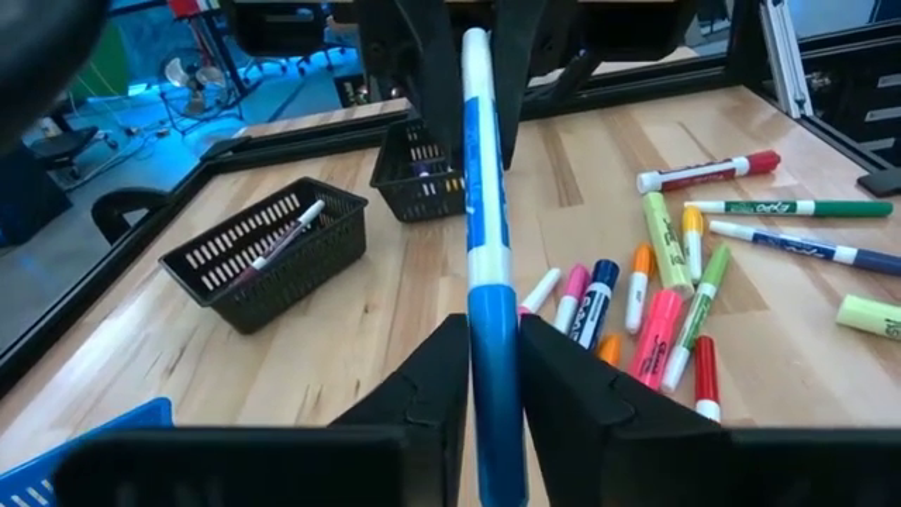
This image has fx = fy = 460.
Query: Which of the blue-and-white marker at pixel 493,318 or the red marker at pixel 755,164 has the larger y coordinate if y increases upward in the image?
Result: the red marker
Query: Suppose a laser rangefinder on the camera measures both. Which reflection returns later, the thick blue marker at pixel 586,330 or the blue-and-white marker at pixel 493,318?
Result: the thick blue marker
Query: If the picture were gradually cropped from its right side, which of the red marker at pixel 755,164 or the thick blue marker at pixel 586,330 would survive longer?
Result: the thick blue marker
Query: Where should a robot be, right or left of the red marker at pixel 755,164, to pull it away from the side edge of the picture it's nearest?
Result: left
Query: In image pixel coordinates, with x growing rightward, does the orange marker at pixel 642,265 have a larger x value than the blue-and-white marker at pixel 493,318?
Result: yes
